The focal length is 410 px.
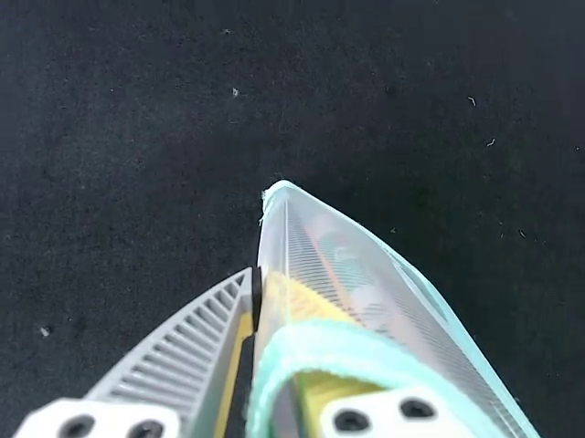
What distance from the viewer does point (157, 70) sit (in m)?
0.190

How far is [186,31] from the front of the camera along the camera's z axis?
0.190 meters

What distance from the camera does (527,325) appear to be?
0.223 m

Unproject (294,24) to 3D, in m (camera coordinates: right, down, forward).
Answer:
(0.006, -0.088, 0.195)

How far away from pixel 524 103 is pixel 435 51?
0.175 feet

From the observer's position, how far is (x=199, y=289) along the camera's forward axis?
0.201m

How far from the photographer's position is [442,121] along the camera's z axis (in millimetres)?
207

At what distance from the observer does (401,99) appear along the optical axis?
0.203 m

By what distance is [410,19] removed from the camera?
200mm

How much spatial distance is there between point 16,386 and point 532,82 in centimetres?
29.1

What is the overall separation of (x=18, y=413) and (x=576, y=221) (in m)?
0.295

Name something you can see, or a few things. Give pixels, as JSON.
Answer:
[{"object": "pouch", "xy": [352, 273]}]

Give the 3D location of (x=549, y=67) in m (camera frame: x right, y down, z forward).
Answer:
(0.135, -0.074, 0.210)

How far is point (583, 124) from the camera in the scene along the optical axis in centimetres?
21.5

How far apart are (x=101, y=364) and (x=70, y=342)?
1.7 centimetres
